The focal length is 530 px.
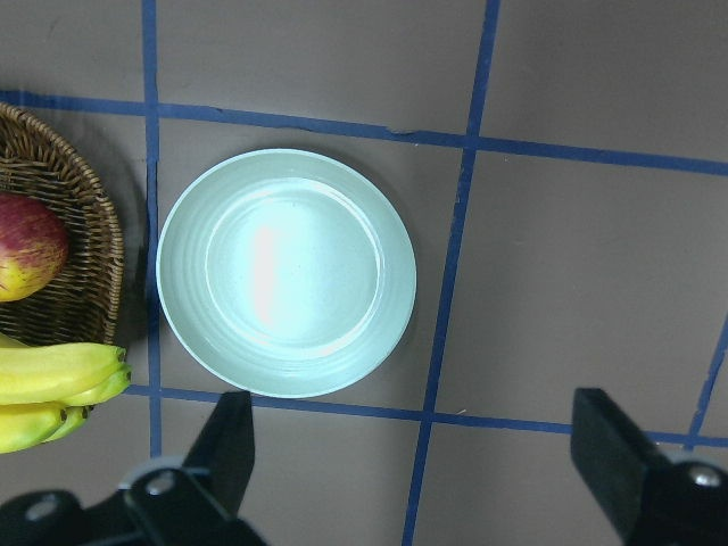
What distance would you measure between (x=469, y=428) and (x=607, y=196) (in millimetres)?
229

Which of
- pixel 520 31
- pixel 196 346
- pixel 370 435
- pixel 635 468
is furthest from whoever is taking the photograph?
pixel 370 435

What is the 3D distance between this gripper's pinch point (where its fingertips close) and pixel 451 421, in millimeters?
332

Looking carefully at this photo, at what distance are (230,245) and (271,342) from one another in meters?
0.087

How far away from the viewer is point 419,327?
0.445 metres

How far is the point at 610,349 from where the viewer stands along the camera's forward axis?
1.478ft

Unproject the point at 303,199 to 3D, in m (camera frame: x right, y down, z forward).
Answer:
(-0.053, -0.054, 0.405)

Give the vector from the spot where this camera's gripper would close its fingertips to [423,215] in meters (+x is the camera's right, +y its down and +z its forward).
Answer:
(0.028, -0.082, 0.258)

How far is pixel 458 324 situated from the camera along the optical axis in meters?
0.445

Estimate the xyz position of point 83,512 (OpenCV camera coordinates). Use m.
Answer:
(-0.054, 0.045, 0.099)

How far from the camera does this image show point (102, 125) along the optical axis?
39.7 cm

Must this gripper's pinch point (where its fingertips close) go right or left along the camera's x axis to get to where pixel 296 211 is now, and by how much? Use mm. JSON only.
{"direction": "left", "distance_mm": 70}

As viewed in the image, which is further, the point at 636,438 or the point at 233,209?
the point at 233,209

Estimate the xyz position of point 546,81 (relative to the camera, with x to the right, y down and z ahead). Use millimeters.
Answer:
(127, -139, 388)

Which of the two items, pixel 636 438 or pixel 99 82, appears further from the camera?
pixel 99 82

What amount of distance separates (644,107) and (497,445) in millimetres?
305

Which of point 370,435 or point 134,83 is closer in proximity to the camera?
point 134,83

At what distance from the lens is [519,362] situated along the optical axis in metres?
0.455

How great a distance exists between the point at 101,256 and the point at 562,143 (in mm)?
361

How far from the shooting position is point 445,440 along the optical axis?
47.8cm

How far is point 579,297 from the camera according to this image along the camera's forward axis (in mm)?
437

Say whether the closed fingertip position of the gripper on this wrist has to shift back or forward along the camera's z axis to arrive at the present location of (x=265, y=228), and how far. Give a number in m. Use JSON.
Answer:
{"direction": "forward", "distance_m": 0.253}

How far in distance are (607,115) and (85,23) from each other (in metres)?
0.384

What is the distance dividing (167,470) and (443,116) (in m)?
0.342

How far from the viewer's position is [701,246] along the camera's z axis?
42.4 cm

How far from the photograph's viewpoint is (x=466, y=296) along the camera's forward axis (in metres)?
0.437

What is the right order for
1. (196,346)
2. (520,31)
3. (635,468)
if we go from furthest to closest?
1. (196,346)
2. (520,31)
3. (635,468)
